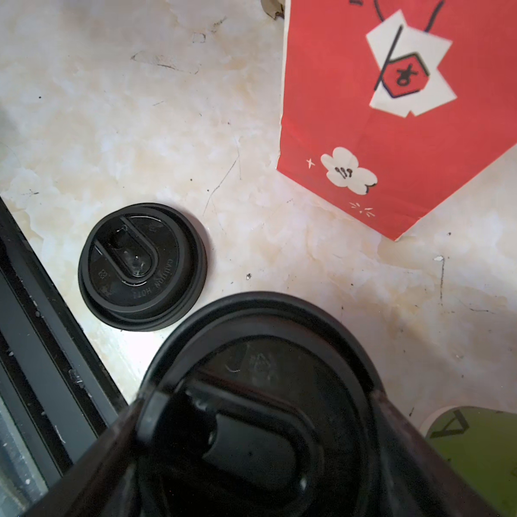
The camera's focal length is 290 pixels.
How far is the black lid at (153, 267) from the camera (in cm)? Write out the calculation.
Actual size ≈ 8.4 cm
Edge pixels: (79, 267), (206, 267)
Apparent size = 206 − 79 = 127 px
Distance from the camera = focal length × actual size / apparent size = 290 × 8.4 / 127 = 19.2 cm
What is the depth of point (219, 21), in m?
0.290
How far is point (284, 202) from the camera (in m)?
0.236
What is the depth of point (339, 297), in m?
0.215
